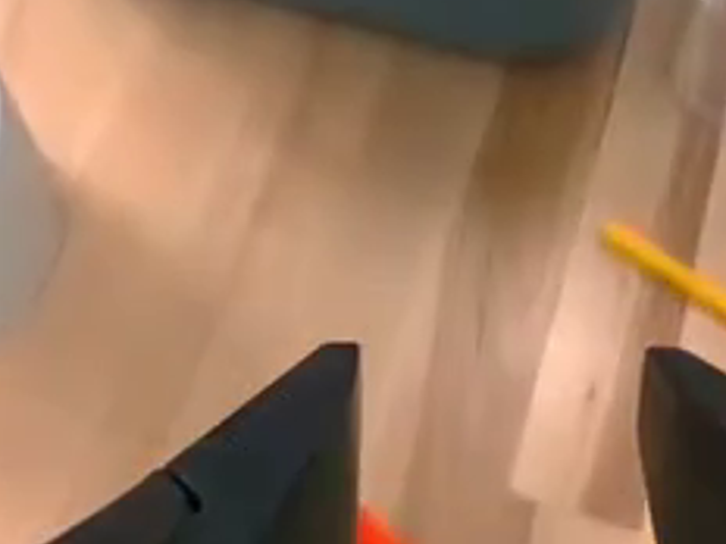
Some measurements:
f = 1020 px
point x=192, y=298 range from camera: 355 mm
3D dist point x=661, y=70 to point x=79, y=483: 264 mm
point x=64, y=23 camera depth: 402 mm
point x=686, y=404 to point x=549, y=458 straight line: 251 mm
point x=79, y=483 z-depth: 330 mm
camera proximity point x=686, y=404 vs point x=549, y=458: Point x=686, y=404
